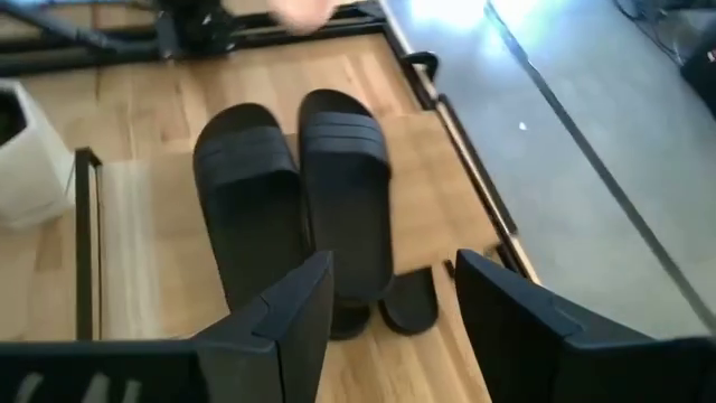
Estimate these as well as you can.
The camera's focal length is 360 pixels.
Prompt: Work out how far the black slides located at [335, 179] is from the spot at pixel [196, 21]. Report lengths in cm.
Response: That's roughly 45.8 centimetres.

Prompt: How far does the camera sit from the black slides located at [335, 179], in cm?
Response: The camera is 36.2 centimetres from the black slides located at [335, 179].

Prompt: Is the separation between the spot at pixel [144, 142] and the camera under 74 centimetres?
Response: Yep

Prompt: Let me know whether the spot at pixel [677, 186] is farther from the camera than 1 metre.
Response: Yep

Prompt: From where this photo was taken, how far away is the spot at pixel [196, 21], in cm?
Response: I'd estimate 61.2 centimetres.

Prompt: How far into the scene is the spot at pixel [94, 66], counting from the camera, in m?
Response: Its depth is about 0.607 metres.

